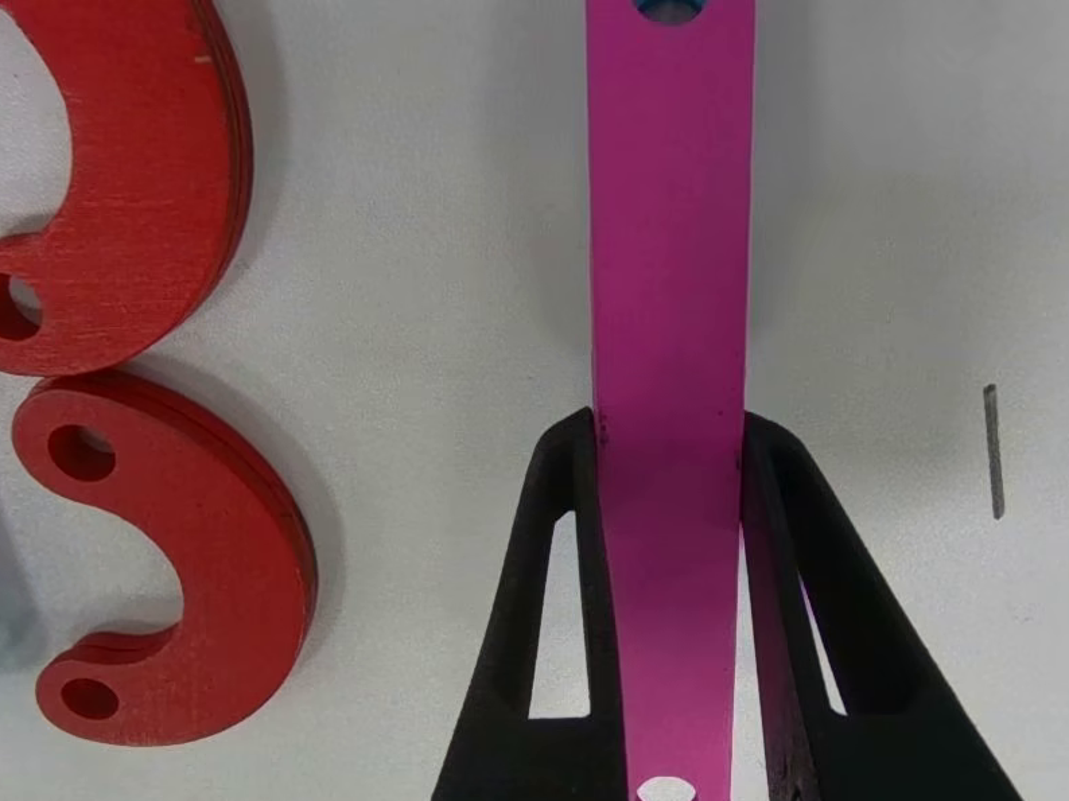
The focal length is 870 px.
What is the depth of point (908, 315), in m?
0.129
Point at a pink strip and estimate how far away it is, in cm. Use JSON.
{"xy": [669, 269], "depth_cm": 10.7}
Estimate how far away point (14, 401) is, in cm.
13.4
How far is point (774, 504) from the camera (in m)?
0.103
